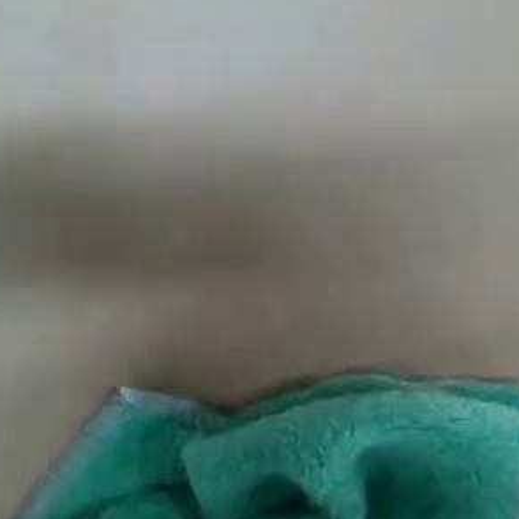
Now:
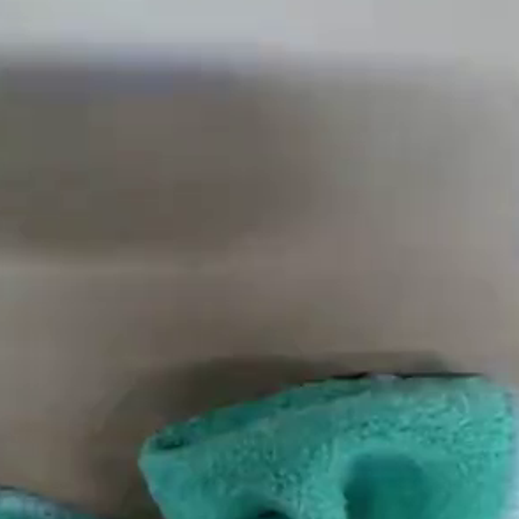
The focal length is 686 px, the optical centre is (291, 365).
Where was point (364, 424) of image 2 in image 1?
moved
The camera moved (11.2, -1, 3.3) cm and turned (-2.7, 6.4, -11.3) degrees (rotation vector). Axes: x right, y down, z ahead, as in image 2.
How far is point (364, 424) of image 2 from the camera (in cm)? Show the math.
In image 1: it moved, so can't triangulate
Depth ≈ 13.4 cm
